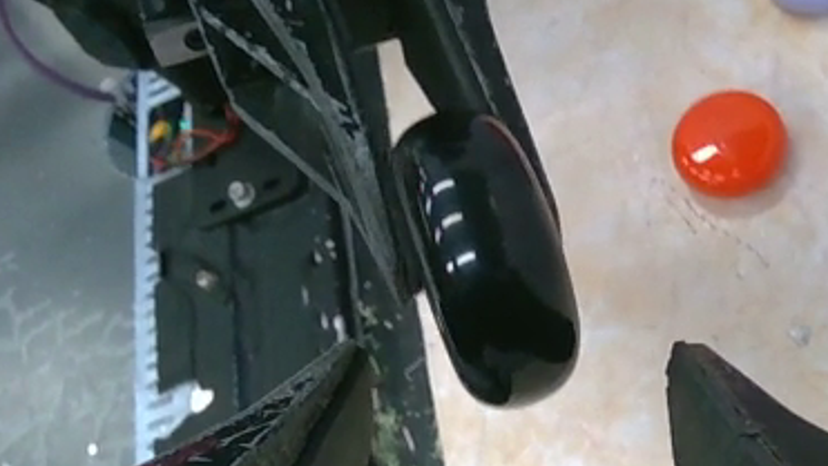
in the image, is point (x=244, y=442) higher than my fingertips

no

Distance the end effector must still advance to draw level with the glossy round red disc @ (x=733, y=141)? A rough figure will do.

approx. 19 cm

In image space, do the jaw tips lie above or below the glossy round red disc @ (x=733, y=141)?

below

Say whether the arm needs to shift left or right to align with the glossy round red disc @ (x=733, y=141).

right

